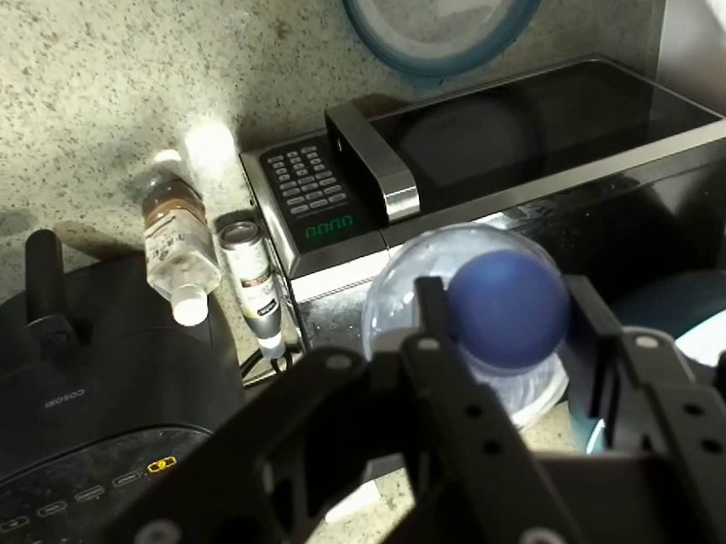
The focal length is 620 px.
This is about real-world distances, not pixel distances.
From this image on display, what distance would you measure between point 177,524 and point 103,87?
658mm

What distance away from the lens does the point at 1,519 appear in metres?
0.55

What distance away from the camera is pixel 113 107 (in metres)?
0.67

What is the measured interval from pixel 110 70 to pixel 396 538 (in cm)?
66.6

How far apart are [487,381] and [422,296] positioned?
0.096ft

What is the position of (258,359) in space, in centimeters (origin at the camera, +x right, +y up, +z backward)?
(-15.2, -12.8, -91.6)

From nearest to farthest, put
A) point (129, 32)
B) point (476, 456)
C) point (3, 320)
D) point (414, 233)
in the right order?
1. point (476, 456)
2. point (414, 233)
3. point (129, 32)
4. point (3, 320)

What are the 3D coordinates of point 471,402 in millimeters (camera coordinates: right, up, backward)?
(18, -21, -100)

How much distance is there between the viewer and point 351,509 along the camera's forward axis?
0.76 m

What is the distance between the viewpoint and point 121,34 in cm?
62.8

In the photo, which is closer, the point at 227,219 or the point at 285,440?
the point at 285,440

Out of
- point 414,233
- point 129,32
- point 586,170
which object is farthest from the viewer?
point 129,32

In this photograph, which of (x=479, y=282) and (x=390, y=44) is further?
(x=390, y=44)

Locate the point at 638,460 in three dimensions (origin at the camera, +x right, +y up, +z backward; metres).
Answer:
(0.043, -0.029, -0.095)

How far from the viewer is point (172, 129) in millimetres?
697

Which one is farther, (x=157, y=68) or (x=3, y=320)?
(x=3, y=320)

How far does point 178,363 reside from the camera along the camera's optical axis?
2.055 feet

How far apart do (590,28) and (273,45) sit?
0.42m

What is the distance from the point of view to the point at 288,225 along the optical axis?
1.879ft

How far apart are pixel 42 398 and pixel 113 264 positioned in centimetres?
20.0

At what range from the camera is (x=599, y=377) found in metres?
0.14

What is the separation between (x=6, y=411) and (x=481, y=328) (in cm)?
58.0

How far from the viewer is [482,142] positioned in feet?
2.14
